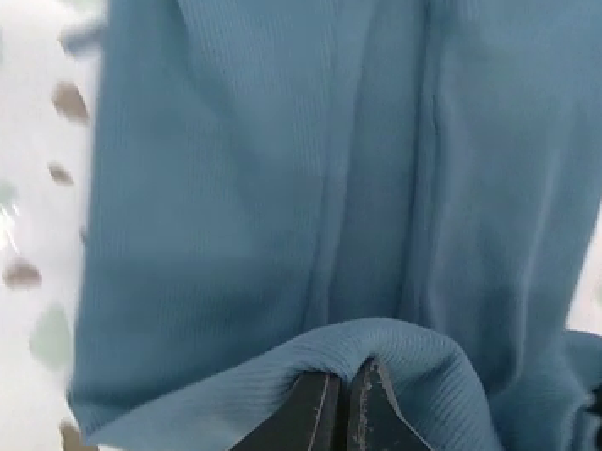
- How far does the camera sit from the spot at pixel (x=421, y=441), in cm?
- Maybe 9.1 cm.
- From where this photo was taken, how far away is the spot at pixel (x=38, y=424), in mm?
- Roughly 228 mm from the viewpoint.
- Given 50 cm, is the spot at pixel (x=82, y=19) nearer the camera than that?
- Yes.
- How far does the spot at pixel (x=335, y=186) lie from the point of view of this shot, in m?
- The depth is 0.220 m.
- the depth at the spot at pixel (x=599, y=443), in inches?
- Its depth is about 6.5 in.
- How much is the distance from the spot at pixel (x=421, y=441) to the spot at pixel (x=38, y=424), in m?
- Roughly 0.176 m.
